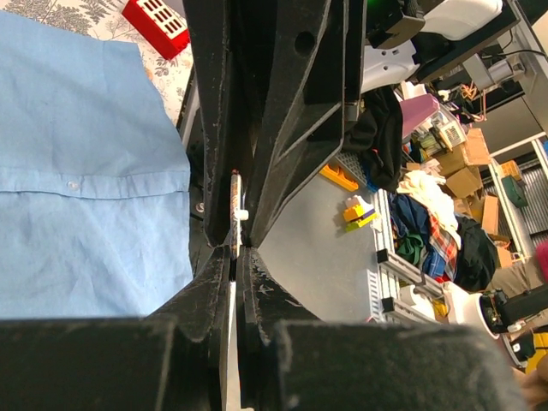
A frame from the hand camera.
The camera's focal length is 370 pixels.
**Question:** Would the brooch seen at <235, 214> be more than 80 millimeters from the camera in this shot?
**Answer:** yes

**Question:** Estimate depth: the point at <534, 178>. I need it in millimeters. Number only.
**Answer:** 3988

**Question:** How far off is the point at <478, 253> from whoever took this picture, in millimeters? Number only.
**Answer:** 1363

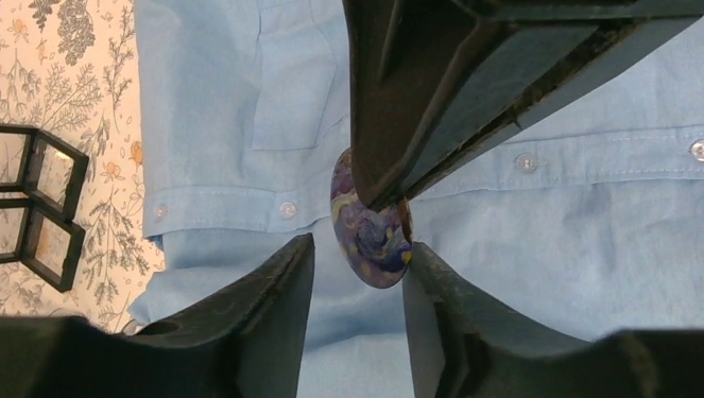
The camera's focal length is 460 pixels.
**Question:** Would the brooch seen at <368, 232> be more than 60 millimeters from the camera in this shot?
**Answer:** yes

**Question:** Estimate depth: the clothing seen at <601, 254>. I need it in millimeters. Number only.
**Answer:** 260

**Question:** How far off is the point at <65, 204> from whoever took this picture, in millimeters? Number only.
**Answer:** 446

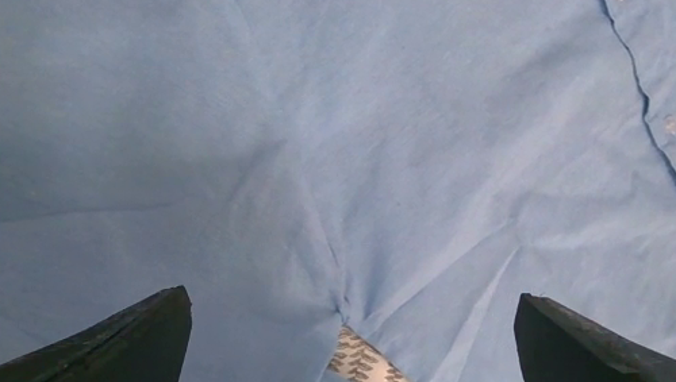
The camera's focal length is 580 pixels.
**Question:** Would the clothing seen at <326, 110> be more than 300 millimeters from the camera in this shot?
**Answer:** no

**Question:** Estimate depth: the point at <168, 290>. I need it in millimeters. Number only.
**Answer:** 143

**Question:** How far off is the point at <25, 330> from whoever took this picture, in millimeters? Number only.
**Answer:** 209

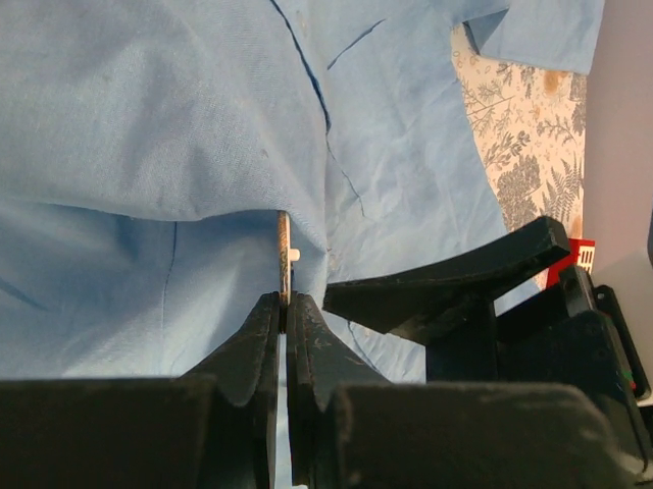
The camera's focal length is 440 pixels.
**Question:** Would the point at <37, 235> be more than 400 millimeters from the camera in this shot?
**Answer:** no

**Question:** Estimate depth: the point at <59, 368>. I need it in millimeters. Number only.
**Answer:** 211

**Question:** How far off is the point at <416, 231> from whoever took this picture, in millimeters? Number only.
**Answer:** 407

